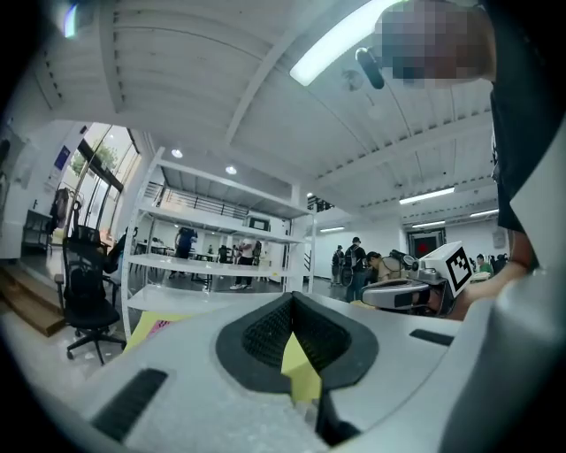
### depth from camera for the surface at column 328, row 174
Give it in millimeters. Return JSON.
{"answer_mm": 2512}

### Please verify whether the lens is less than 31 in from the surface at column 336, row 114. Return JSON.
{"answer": false}

